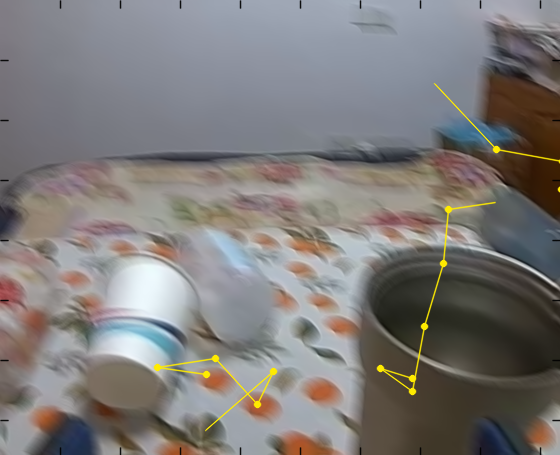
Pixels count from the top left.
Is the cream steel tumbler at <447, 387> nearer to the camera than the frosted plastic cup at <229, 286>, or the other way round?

The cream steel tumbler

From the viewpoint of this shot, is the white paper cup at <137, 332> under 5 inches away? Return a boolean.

False

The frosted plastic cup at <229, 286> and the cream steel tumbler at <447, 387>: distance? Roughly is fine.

9 inches

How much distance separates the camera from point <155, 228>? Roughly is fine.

44 inches

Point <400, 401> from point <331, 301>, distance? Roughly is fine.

10 inches

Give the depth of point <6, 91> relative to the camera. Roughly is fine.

79 inches

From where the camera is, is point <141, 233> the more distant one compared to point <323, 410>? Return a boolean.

True

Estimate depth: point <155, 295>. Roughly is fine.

12 inches

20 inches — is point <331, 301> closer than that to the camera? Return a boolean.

True

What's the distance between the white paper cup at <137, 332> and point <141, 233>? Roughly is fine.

33 inches

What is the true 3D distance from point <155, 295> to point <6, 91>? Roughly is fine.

84 inches

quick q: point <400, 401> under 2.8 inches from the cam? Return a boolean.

False

